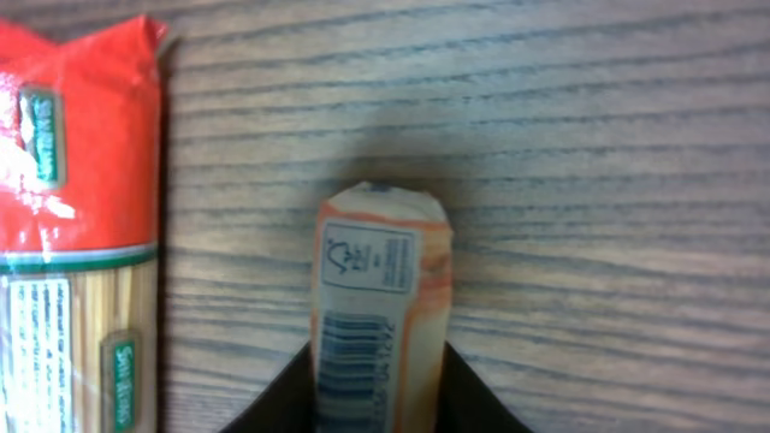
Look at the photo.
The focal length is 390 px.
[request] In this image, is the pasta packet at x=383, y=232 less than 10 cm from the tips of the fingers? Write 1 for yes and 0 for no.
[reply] 1
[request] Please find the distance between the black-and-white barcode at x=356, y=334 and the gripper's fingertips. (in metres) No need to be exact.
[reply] 0.03
